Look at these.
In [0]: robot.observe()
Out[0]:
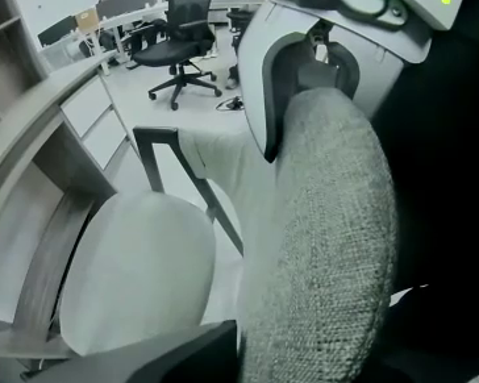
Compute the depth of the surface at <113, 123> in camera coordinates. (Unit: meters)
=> 0.735 m
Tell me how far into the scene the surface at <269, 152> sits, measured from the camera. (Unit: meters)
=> 0.157 m
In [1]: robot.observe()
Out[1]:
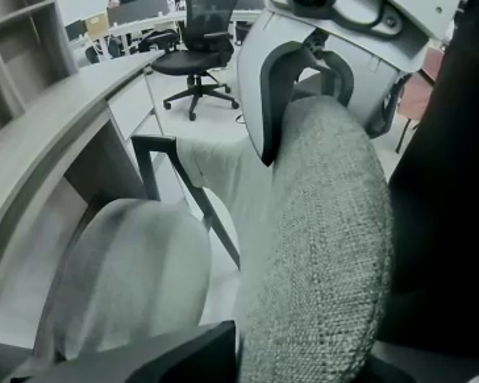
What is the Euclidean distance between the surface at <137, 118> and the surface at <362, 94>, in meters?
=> 0.660 m
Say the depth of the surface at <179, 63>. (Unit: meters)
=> 1.447 m
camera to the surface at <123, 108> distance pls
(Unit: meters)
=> 0.532 m
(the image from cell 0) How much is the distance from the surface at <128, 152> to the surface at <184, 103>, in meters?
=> 1.106 m
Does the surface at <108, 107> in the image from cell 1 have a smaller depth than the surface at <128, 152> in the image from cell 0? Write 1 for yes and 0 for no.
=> 1
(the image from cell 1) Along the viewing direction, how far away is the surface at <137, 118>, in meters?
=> 0.609 m
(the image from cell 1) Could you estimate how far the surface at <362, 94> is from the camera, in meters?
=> 0.112 m
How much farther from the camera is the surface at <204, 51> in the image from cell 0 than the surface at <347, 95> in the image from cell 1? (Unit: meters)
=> 1.407 m
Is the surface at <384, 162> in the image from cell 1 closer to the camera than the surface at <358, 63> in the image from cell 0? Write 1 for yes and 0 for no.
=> 0
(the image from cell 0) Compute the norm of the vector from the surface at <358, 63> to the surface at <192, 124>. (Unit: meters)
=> 1.585 m
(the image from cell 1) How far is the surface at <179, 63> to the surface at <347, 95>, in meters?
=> 1.705 m
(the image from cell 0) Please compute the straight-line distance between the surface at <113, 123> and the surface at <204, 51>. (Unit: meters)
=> 1.190 m
